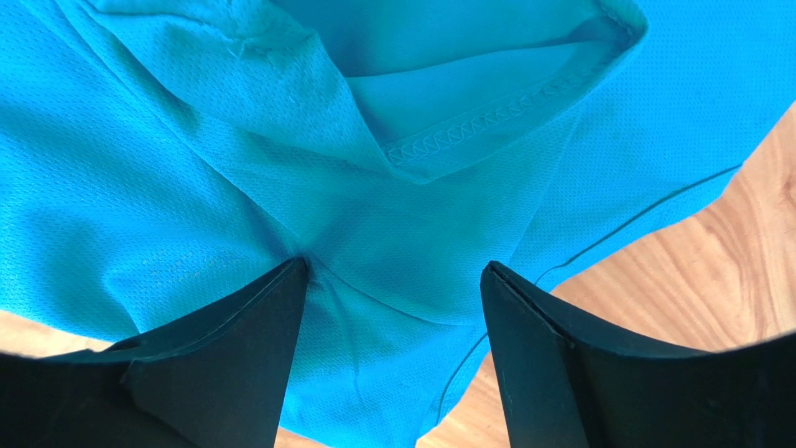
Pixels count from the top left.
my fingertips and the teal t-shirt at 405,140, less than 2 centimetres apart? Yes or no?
No

